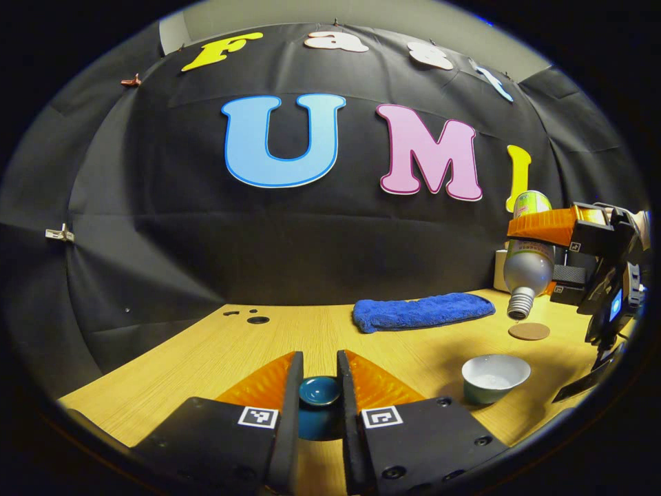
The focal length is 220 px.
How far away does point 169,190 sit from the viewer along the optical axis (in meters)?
0.466

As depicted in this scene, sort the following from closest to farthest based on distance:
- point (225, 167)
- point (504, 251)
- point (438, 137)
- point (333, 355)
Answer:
point (333, 355), point (225, 167), point (438, 137), point (504, 251)

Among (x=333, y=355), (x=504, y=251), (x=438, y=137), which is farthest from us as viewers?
(x=504, y=251)

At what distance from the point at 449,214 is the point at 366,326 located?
441 mm

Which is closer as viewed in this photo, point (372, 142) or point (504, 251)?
point (372, 142)

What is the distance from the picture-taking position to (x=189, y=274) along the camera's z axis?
1.741ft

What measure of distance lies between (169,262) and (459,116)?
106.4cm

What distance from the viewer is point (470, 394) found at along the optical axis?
138mm

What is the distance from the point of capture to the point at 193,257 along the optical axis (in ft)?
1.722

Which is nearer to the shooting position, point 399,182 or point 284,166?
point 284,166

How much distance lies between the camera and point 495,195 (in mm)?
588

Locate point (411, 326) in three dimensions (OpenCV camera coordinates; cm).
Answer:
(17.3, 18.6, 41.8)

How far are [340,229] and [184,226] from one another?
424 mm

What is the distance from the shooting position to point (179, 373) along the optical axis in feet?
0.664

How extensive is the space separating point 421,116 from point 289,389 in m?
0.749

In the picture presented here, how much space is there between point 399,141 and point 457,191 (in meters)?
0.241

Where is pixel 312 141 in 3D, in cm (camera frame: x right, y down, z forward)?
(-4.1, -30.7, 49.9)

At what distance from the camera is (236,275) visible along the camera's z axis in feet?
1.832

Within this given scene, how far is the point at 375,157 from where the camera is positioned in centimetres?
53.0

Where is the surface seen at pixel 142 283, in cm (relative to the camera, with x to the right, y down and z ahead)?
(-51.9, 10.8, 44.1)

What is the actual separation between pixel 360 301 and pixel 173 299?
0.551m

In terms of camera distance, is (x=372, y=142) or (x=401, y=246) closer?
(x=372, y=142)

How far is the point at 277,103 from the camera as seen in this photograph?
46.5cm
